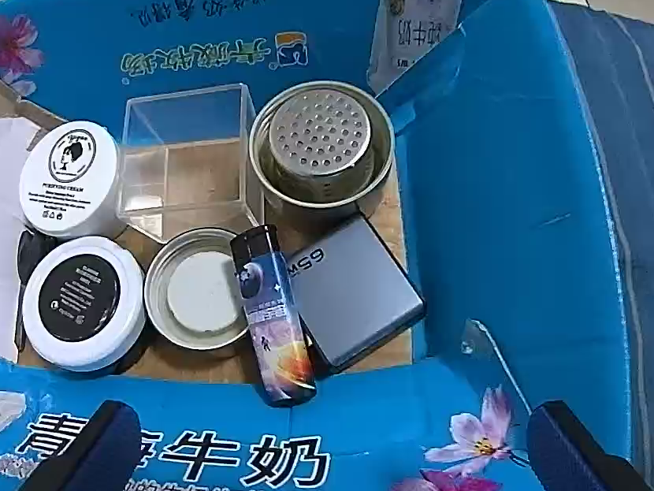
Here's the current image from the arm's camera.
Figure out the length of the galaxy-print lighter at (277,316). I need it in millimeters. I'd guess 83mm.
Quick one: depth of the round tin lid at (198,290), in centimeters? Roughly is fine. Depth: 24cm.
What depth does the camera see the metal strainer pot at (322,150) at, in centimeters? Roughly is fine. It's about 21cm away.
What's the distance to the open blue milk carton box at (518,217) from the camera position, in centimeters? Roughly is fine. 19cm or so.
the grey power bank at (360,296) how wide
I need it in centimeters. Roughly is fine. Around 5cm across.
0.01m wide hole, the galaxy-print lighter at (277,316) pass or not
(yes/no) No.
